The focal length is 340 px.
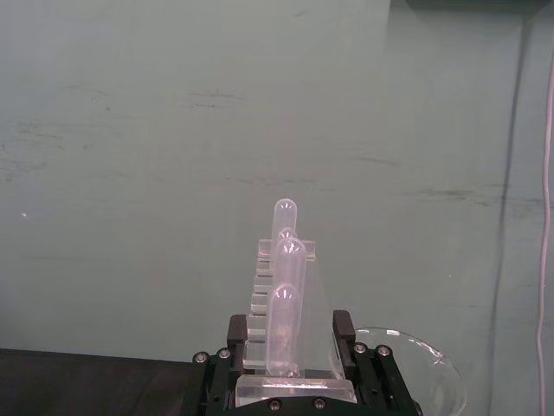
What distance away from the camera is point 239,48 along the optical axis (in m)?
0.540

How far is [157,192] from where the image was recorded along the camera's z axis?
24.40 inches

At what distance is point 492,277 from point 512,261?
0.047 meters

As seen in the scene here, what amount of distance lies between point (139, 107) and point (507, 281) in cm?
76.8

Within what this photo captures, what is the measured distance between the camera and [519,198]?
0.619 metres

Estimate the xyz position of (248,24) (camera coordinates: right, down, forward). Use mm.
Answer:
(-42, -288, 530)

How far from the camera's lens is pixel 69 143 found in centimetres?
59.4

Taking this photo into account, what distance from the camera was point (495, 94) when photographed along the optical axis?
56.3 cm

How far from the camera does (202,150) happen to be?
1.938 ft

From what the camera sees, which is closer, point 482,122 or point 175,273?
point 482,122

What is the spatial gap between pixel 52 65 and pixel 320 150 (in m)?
0.464

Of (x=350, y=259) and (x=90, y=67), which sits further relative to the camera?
(x=350, y=259)

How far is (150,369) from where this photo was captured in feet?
1.225

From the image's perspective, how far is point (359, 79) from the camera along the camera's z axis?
553 millimetres

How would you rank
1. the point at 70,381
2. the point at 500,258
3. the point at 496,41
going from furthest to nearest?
the point at 500,258 > the point at 496,41 > the point at 70,381

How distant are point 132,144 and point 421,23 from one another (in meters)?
0.515

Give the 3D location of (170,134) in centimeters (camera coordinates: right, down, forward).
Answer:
(-18.1, -12.7, 58.3)

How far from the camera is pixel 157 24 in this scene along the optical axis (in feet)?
1.741

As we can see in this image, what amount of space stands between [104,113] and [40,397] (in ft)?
1.404

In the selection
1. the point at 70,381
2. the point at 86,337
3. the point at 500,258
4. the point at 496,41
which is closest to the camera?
the point at 70,381

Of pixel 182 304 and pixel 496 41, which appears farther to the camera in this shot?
pixel 182 304

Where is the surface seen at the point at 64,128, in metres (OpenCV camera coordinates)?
(-0.366, -0.139, 0.586)

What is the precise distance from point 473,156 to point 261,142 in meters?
0.371
